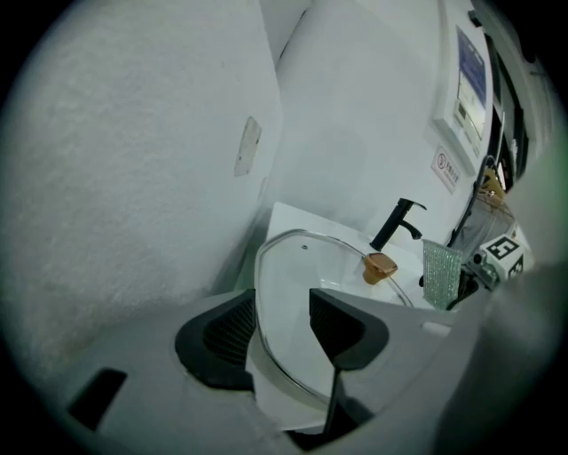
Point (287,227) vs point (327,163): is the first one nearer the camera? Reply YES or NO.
YES.
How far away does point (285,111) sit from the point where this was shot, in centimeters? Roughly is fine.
30 cm.
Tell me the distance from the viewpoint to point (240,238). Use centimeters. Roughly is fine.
24 cm.
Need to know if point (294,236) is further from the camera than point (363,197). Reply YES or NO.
NO.
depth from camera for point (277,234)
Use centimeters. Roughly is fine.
26 cm.
